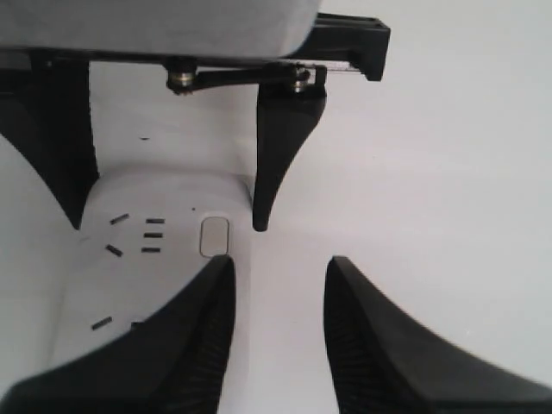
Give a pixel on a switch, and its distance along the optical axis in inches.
214,237, 7.1 inches
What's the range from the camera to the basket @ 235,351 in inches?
This photo doesn't show any basket.
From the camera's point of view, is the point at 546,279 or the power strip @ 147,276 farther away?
The point at 546,279 is farther.
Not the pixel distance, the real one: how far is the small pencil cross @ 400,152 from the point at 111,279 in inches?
I can't spot any small pencil cross.
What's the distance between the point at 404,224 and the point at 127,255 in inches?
My estimate is 5.4 inches.
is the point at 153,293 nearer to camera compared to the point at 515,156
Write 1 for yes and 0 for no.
1
